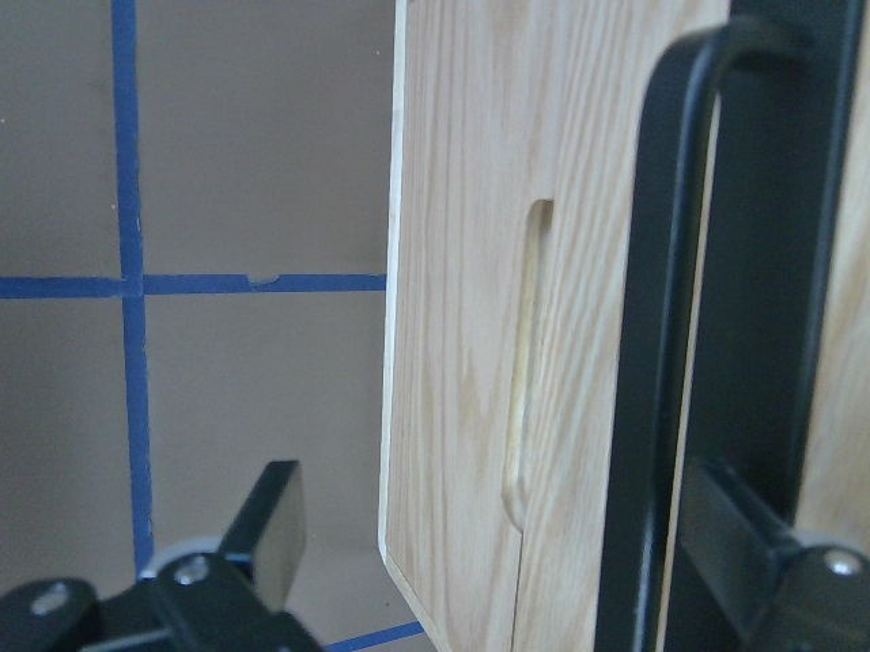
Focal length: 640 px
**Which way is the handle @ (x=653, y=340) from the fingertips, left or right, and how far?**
3.2 centimetres to the right.

